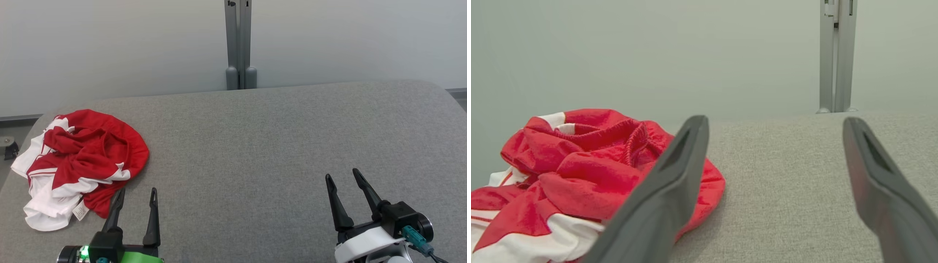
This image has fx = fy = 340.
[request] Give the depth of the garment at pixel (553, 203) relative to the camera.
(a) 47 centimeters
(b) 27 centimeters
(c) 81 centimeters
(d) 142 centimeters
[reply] b
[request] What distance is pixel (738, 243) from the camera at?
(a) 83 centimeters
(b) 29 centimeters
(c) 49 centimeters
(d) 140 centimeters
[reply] b
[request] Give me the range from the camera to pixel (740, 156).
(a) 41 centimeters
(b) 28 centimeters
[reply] a
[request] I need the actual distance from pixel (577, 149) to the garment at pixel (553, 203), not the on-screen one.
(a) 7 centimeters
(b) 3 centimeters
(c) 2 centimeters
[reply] a
